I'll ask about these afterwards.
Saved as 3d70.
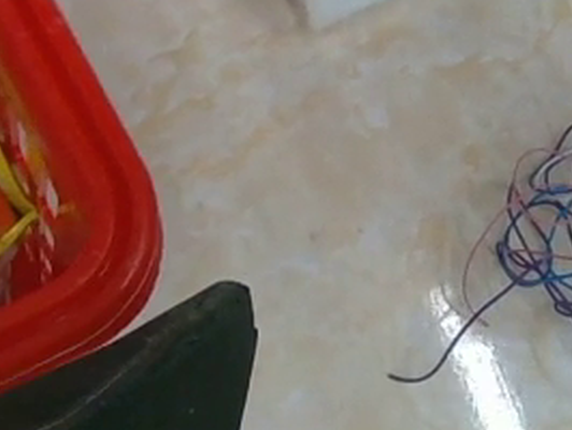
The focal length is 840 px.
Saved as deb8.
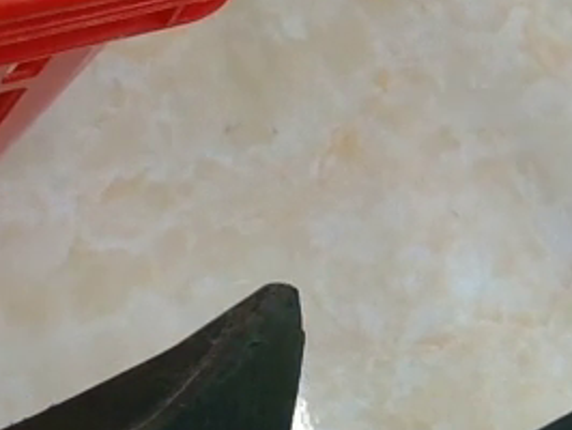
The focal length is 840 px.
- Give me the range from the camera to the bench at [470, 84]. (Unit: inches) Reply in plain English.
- Somewhere near 19.0 inches.
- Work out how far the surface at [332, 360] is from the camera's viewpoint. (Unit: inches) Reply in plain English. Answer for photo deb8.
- Roughly 16.0 inches from the viewpoint.
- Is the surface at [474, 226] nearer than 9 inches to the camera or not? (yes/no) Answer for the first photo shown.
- No.
